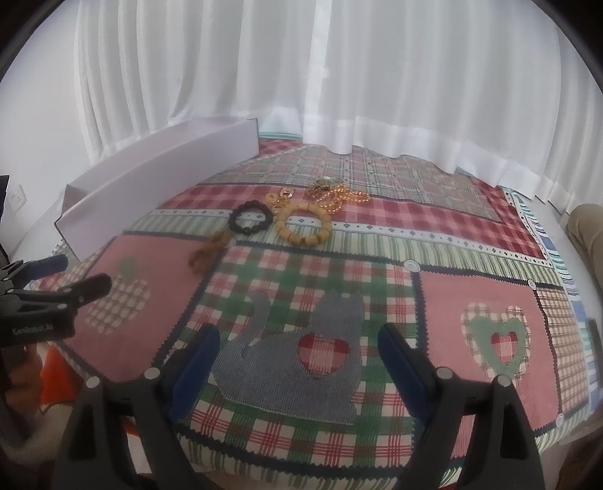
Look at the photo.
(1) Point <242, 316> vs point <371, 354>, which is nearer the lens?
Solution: point <371, 354>
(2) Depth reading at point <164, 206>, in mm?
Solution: approximately 394 millimeters
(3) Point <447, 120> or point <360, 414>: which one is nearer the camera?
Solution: point <360, 414>
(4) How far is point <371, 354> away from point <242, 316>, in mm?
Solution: approximately 134 millimeters
